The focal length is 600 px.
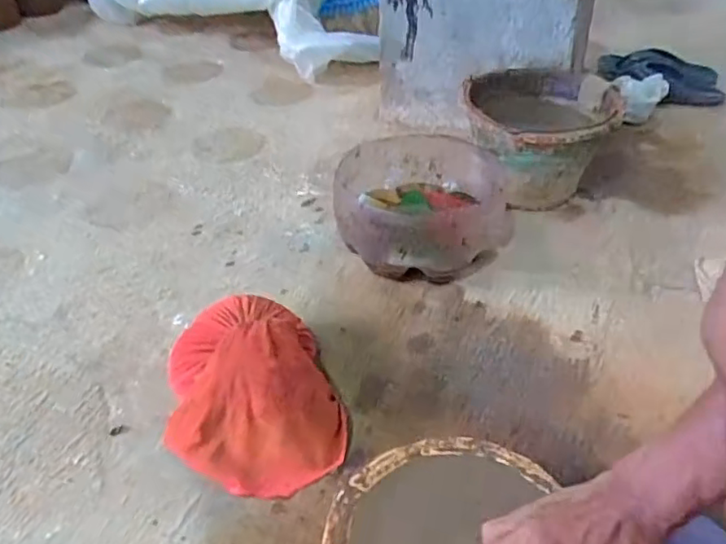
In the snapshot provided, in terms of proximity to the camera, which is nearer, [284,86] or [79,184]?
[79,184]

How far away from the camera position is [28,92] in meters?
1.47

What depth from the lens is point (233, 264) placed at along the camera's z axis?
896mm

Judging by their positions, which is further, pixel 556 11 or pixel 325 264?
pixel 556 11

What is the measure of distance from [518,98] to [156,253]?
0.67 metres

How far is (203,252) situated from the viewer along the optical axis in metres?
0.93

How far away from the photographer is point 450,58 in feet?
3.79

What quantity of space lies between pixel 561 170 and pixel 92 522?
0.77 m

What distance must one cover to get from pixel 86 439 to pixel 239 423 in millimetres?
186

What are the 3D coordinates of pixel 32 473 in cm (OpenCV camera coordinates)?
(-34.2, 20.9, 62.5)

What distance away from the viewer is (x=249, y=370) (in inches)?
24.34

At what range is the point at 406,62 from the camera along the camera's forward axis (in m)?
1.18

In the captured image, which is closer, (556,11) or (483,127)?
(483,127)

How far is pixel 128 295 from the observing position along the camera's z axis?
842mm

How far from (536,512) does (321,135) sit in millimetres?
897

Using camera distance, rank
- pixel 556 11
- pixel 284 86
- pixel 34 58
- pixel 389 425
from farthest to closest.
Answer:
pixel 34 58
pixel 284 86
pixel 556 11
pixel 389 425

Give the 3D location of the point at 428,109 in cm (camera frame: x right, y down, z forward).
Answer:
(13.2, -32.8, 121.7)

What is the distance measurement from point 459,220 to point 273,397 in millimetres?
331

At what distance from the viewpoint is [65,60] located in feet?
5.09

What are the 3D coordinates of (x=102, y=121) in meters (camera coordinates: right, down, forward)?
(-0.530, -0.305, 1.225)

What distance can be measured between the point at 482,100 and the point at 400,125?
217 mm

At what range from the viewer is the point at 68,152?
1.13 meters

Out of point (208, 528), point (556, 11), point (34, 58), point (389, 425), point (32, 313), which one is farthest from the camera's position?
point (34, 58)
